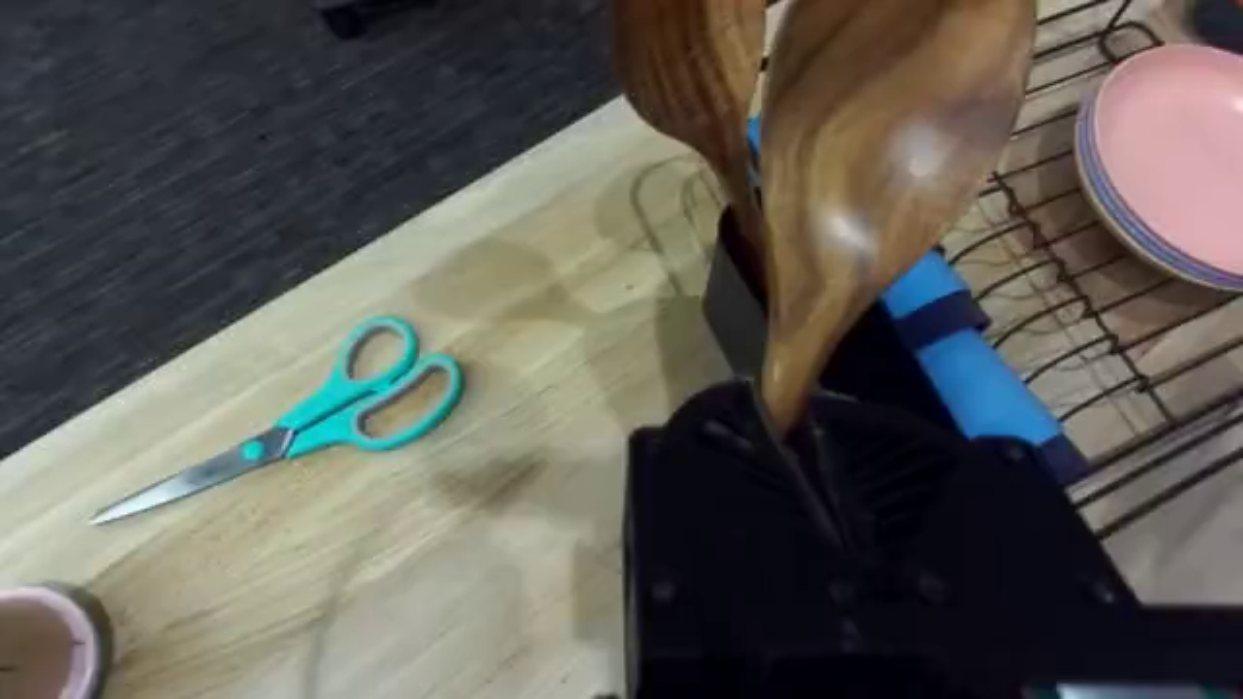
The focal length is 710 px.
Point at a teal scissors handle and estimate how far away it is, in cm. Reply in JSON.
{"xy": [325, 418], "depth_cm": 40.5}
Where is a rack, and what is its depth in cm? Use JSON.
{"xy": [1115, 340], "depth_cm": 46.3}
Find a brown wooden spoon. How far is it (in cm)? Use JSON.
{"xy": [900, 70], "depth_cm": 17.4}
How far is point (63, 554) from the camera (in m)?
0.38
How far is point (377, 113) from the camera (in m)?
1.56
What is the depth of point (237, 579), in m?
0.38
